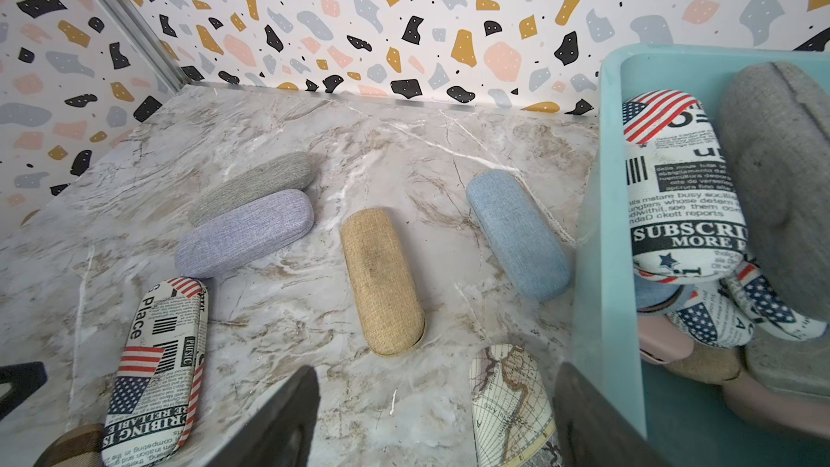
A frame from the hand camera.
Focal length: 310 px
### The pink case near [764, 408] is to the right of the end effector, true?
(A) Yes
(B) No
(A) Yes

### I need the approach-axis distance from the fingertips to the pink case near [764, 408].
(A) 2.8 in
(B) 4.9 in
(A) 2.8 in

